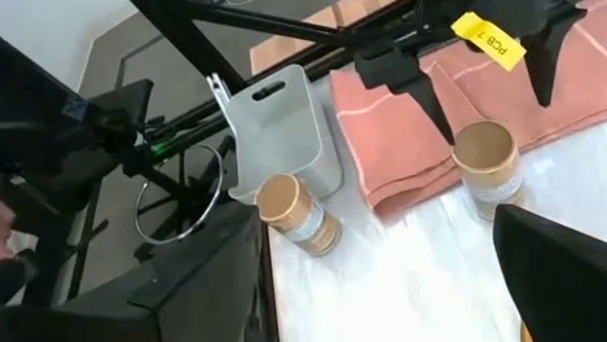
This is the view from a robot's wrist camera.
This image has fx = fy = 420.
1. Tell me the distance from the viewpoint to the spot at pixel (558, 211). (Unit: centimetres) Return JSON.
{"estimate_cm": 41.5}
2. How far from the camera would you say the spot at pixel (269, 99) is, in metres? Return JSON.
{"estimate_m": 0.670}
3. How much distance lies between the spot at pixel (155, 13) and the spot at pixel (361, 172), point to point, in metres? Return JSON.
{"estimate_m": 0.359}
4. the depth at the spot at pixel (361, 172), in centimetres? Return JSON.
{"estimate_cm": 53.1}
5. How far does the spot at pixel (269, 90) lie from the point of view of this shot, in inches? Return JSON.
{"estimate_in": 26.0}
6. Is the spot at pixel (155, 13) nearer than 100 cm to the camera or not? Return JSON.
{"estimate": true}
